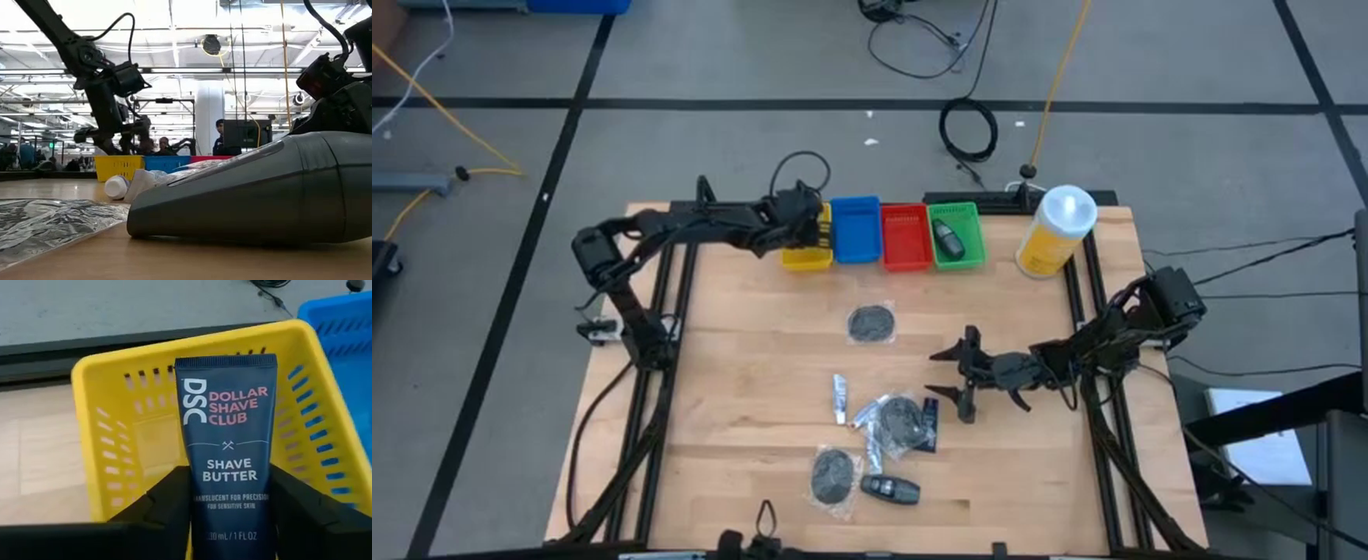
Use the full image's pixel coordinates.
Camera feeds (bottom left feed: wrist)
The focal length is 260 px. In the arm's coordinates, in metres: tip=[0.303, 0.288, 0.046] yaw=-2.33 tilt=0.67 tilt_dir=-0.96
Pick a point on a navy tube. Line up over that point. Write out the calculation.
Navy tube: pixel (224, 446)
Going straight down, the gripper lands at: (224, 471)
Offset right in the picture ~ -0.006 m
Offset up in the picture ~ 0.005 m
Picture right, in the arm's axes = (cos(yaw), sin(yaw)) = (cos(-2.33), sin(-2.33)) = (-0.688, -0.725)
Picture up, in the arm's axes = (-sin(yaw), cos(yaw)) = (0.725, -0.688)
Move = offset right * picture right + offset up * picture up = -0.006 * (-0.688, -0.725) + 0.005 * (0.725, -0.688) = (0.008, 0.001) m
New position = tip + move = (0.303, 0.288) + (0.008, 0.001) = (0.311, 0.289) m
Length of the move = sqrt(0.008**2 + 0.001**2) = 0.008 m
Already lined up (within 0.02 m)? 0.008 < 0.02, so yes
